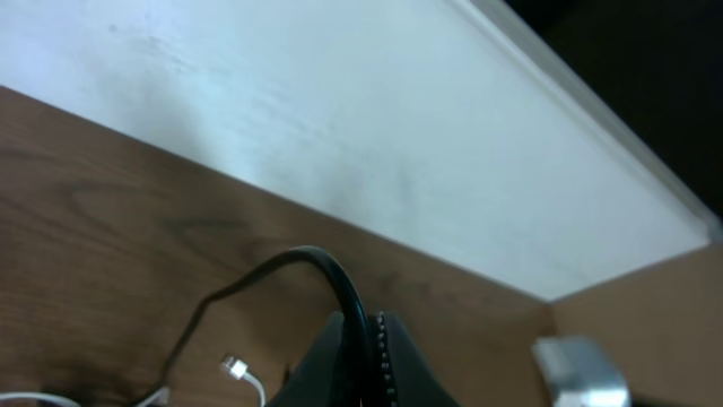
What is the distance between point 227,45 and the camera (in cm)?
36.9

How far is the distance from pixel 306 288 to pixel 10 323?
30.1cm

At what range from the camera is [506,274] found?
80.8 centimetres

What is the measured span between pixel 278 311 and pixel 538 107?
412 millimetres

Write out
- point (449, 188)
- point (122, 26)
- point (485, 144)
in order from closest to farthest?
point (122, 26) < point (485, 144) < point (449, 188)

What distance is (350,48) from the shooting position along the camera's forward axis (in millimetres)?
376

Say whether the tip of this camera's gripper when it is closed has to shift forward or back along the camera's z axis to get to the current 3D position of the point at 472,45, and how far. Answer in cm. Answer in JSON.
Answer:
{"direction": "forward", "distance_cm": 28.4}

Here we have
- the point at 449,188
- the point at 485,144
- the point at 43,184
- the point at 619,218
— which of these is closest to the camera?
the point at 43,184

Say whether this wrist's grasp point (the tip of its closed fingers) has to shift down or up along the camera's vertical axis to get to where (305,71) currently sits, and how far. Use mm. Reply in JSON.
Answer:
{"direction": "up", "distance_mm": 177}

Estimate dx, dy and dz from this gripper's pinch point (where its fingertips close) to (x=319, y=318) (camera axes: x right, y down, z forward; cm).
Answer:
(-6.1, 12.2, 40.7)

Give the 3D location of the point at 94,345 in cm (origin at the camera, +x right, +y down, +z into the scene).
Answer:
(-25.1, 13.1, 33.7)

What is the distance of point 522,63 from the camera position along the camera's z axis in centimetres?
39.8

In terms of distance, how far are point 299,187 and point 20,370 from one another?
35.2 centimetres

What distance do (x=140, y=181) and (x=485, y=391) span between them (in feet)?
2.058

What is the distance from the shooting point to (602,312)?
2.757 ft

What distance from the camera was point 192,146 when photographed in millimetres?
477

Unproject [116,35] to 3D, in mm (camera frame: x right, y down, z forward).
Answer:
(-243, -165, 356)

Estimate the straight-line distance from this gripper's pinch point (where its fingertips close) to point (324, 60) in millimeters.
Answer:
348

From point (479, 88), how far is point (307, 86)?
0.196 metres

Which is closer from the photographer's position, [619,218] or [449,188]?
[449,188]

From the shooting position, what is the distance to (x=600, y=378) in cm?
13.3

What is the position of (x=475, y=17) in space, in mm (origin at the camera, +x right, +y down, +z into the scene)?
(108, -183, 357)

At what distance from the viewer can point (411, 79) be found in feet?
1.337

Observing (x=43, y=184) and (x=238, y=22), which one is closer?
(x=238, y=22)

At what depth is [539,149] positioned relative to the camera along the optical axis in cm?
50.3

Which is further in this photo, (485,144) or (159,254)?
(485,144)

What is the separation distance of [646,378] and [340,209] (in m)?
0.713
